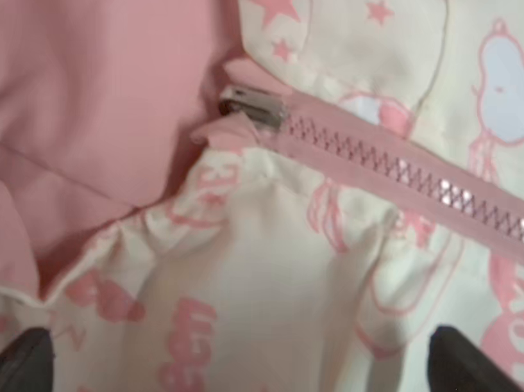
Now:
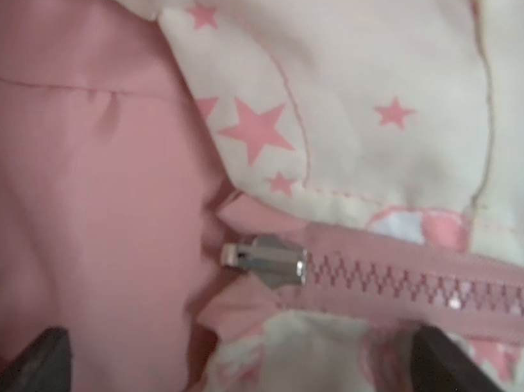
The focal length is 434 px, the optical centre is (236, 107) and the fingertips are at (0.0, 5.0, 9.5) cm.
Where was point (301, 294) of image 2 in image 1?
[276, 139]
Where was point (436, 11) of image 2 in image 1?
out of view
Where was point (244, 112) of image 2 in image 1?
out of view
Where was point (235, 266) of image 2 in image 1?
[230, 101]
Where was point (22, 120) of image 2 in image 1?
out of view
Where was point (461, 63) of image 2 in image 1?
out of view
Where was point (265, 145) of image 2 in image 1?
[279, 13]
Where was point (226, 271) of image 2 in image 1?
[218, 111]
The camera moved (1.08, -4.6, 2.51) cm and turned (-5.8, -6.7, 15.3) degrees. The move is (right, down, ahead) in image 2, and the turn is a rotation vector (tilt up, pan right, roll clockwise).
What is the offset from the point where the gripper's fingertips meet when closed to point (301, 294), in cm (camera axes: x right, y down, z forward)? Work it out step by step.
In image 1: (276, 139)
Lens distortion: small
Corrected for the turn = (276, 139) rotated by (5.8, 6.7, -15.3) degrees = (329, 77)
Parallax in y = 77 − 294 = -217 px
Pixels from centre = 77 − 107 = -30 px
Depth = (focal length × move down − pixels from centre × move ahead) ÷ parallax = (434 × (-4.6) − (-30) × 2.51) ÷ (-217) = (-1996.4 − (-75.3)) ÷ (-217) = -1921.1 ÷ (-217) = 8.9 cm
Right of the camera ≈ 1.3 cm
Down from the camera ≈ 3.6 cm
Offset = (right, down, depth) − fingertips = (1.3, 3.6, 8.9) − (0.0, 5.0, 9.5) = (1.3, -1.4, -0.6) cm
Between the fingers? maybe
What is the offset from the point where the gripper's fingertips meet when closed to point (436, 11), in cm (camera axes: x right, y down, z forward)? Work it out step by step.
In image 1: out of view, so can't triangulate
Estimated depth ≈ 8.8 cm
Right of the camera ≈ 4.1 cm
Down from the camera ≈ -1.8 cm
Offset = (right, down, depth) − fingertips = (4.1, -1.8, 8.8) − (0.0, 5.0, 9.5) = (4.1, -6.8, -0.7) cm
Between the fingers? no
